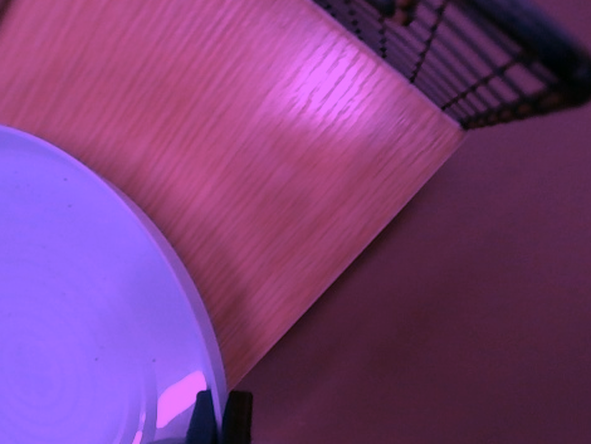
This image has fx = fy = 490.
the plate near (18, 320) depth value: 17 centimetres
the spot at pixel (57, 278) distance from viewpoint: 16 centimetres
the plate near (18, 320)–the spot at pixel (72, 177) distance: 6 centimetres
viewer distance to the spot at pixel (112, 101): 17 centimetres
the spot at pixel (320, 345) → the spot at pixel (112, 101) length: 23 centimetres
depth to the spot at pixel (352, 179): 16 centimetres
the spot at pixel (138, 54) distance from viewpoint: 16 centimetres
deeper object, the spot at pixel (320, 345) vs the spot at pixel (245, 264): the spot at pixel (320, 345)
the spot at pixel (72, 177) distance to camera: 15 centimetres
